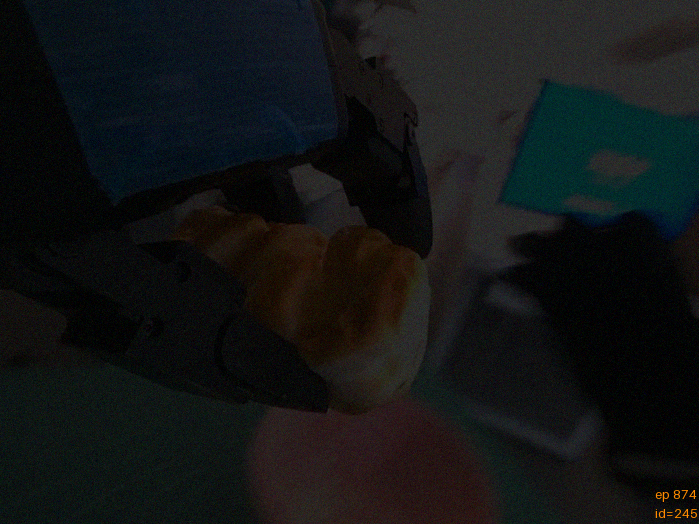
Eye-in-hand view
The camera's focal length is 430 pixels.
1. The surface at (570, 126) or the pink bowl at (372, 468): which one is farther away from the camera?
Of the surface at (570, 126) and the pink bowl at (372, 468), the more remote from the camera is the surface at (570, 126).
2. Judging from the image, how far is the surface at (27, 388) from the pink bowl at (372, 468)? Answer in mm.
A straight line from the surface at (27, 388) to the pink bowl at (372, 468) would be 352 mm long.
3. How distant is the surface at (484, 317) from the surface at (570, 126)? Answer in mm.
The distance separating the surface at (570, 126) and the surface at (484, 317) is roughly 517 mm.
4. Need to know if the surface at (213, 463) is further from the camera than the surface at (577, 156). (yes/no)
no
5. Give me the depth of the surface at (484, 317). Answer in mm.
From the lens, the surface at (484, 317) is about 1149 mm away.
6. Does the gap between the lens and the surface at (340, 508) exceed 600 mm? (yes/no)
no
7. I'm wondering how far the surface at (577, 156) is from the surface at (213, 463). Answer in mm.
The direct distance between the surface at (213, 463) and the surface at (577, 156) works out to 1039 mm.
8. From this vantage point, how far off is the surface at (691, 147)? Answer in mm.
Seen from the camera, the surface at (691, 147) lies at a depth of 1014 mm.
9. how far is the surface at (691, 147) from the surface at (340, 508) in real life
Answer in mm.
The distance separating the surface at (340, 508) and the surface at (691, 147) is roughly 1158 mm.
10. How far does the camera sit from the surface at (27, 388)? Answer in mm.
The distance from the camera to the surface at (27, 388) comes out to 424 mm.
